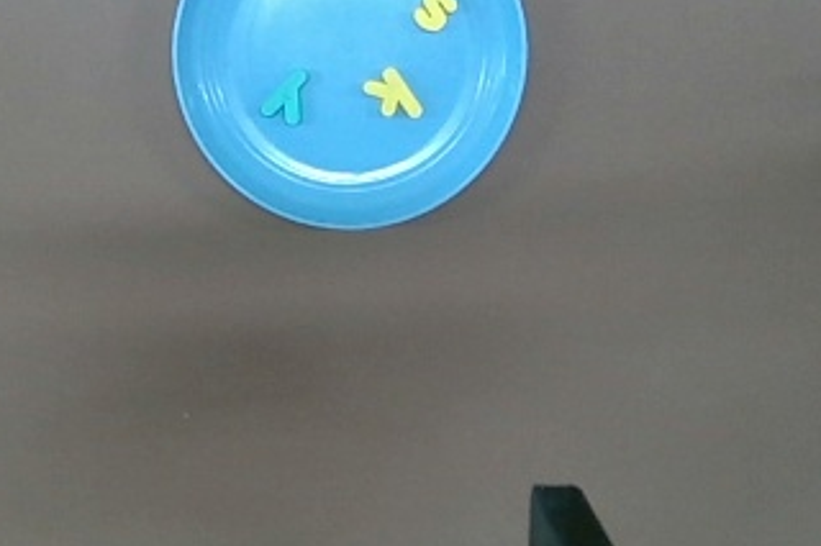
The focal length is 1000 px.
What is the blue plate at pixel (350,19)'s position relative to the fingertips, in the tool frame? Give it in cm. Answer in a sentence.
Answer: The TCP reaches the blue plate at pixel (350,19) after a tool-frame translation of 3.6cm right, 9.1cm up and 41.4cm forward.
